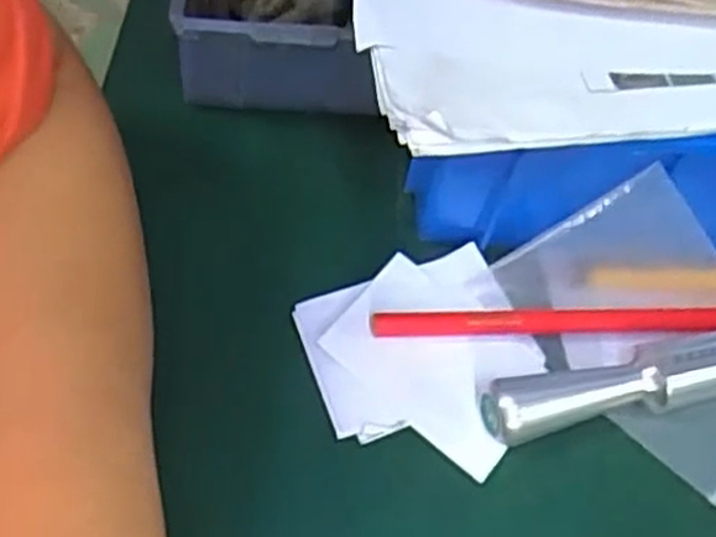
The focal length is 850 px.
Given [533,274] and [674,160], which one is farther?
[533,274]

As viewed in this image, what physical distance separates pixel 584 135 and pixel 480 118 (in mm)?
32

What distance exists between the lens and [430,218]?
338mm

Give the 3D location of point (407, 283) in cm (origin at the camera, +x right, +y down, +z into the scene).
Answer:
(1.8, 0.5, 32.7)

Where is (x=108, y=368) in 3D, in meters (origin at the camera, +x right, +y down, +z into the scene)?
(-0.069, 0.027, 0.235)

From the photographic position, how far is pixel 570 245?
1.071 feet

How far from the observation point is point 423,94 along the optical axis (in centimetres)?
26.1

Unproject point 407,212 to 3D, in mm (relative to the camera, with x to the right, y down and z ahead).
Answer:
(20, -24, 353)

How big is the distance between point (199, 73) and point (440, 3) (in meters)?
0.110

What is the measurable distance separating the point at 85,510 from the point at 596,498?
173 mm

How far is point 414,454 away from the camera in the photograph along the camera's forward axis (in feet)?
0.990

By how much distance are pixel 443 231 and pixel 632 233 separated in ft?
0.229

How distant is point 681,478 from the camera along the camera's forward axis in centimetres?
30.9

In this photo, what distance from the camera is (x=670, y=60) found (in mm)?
281

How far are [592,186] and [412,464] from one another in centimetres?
11.8

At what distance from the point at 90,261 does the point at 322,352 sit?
0.099 m

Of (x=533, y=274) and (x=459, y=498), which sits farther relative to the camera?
(x=533, y=274)

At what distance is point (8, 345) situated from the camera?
22.4 cm

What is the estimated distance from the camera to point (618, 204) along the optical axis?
310 millimetres

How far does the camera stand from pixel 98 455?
223 mm
